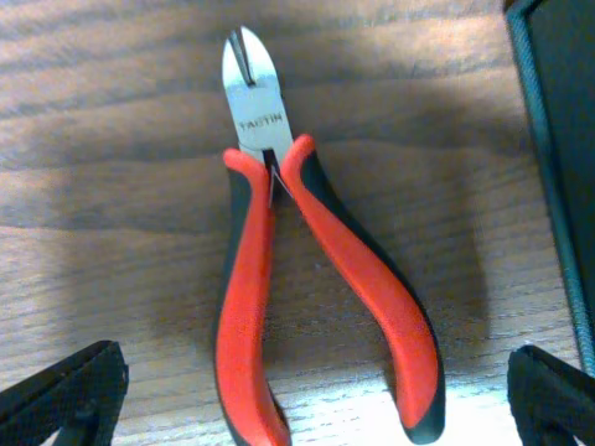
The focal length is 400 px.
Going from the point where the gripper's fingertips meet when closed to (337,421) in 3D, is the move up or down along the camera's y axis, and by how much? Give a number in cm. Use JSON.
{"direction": "down", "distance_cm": 2.0}

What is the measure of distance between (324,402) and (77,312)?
0.232ft

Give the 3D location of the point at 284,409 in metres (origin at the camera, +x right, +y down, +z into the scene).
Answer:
(-0.003, 0.050, 0.108)

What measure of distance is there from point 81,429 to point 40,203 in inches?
2.32

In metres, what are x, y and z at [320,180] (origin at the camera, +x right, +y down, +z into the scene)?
(0.006, -0.010, 0.095)

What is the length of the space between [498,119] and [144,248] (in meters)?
0.099

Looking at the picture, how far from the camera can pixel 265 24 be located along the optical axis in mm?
104

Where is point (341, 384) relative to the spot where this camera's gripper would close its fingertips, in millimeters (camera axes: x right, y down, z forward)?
(8, 9, 12)

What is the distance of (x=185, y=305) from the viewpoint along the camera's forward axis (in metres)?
0.109

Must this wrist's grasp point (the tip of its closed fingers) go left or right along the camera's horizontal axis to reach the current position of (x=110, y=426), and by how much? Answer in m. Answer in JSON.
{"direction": "left", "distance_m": 0.046}

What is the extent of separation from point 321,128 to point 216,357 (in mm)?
63

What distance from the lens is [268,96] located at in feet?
0.321

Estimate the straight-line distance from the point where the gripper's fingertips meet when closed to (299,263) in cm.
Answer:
2.6

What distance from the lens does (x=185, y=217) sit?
4.24 inches

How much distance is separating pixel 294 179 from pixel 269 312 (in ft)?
0.123

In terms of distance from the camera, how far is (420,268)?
0.105 meters

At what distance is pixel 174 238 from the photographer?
0.355ft

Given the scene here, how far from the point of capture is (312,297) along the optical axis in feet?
0.350

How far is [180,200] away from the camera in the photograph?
0.108 m

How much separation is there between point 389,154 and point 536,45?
4.4cm

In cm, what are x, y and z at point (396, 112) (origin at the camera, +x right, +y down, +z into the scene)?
(2.6, -2.9, 10.3)

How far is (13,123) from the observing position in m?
0.109
